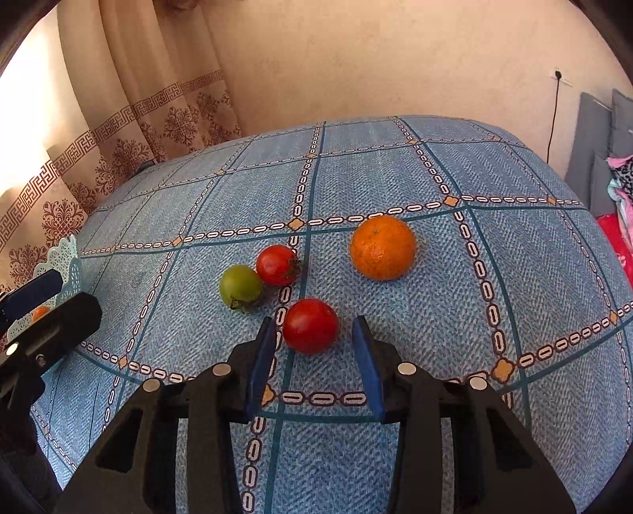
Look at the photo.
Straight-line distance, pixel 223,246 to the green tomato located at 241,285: 3 inches.
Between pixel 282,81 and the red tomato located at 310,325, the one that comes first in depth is the red tomato located at 310,325.
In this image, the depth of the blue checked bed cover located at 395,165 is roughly 9 inches.
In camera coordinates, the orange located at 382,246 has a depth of 5 inches.
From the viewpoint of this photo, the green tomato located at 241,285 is 5 inches away.
